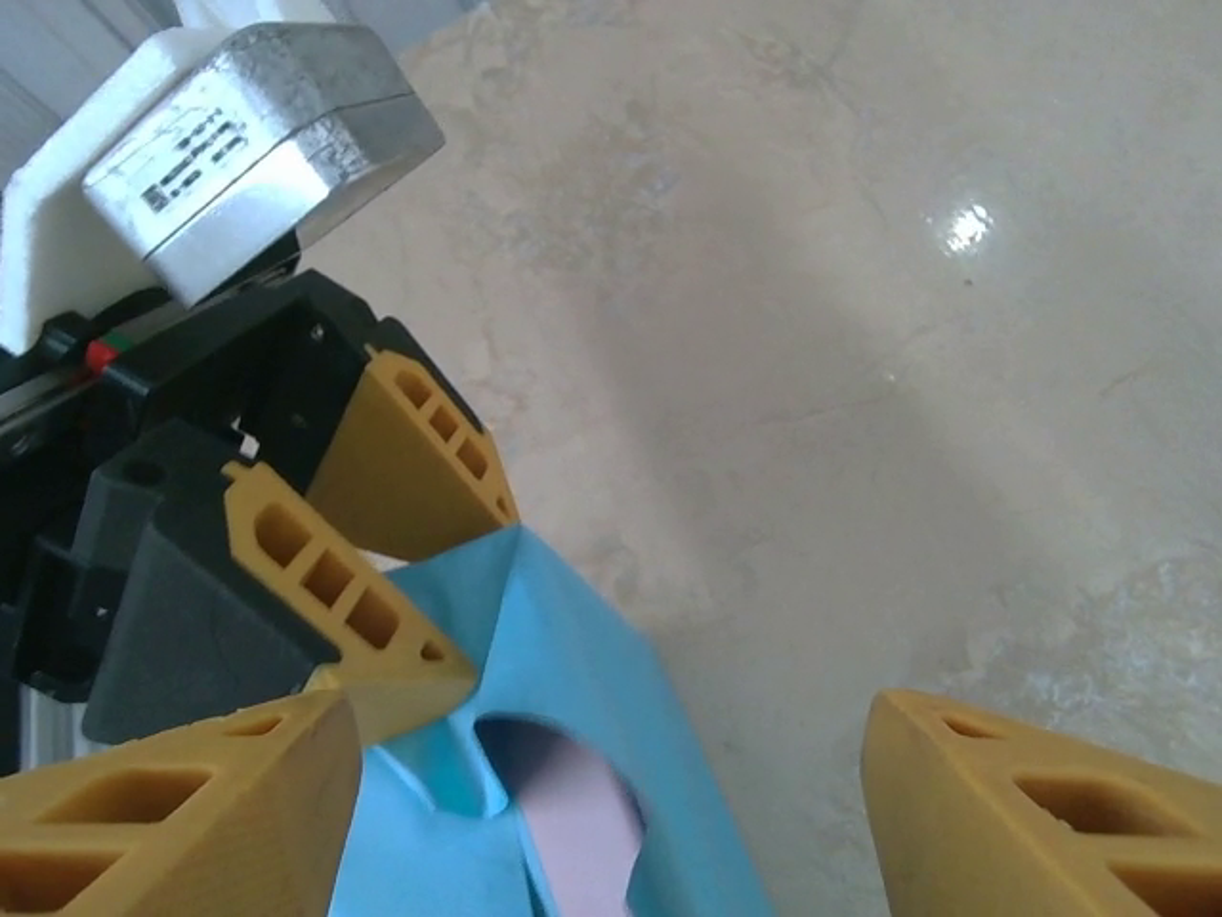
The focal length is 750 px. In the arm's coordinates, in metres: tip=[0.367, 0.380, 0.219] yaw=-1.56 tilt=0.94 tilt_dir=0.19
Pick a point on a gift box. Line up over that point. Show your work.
Gift box: at (575, 826)
Where the gripper would land: (747, 784)
Offset right in the picture ≈ -0.021 m
Offset up in the picture ≈ -0.013 m
Picture right, in the arm's axes = (cos(yaw), sin(yaw)) = (cos(-1.56), sin(-1.56)) = (0.011, -1.000)
Picture up, in the arm's axes = (-sin(yaw), cos(yaw)) = (1.000, 0.011)
Move = offset right × picture right + offset up × picture up = -0.021 × (0.011, -1.000) + (-0.013) × (1.000, 0.011) = (-0.013, 0.021) m
Target = tip + move = (0.367, 0.380) + (-0.013, 0.021) = (0.354, 0.401) m
Distance to move = √((-0.013)² + 0.021²) = 0.025 m
Lined up before moving (within 0.02 m)? 0.025 ≥ 0.02, so no
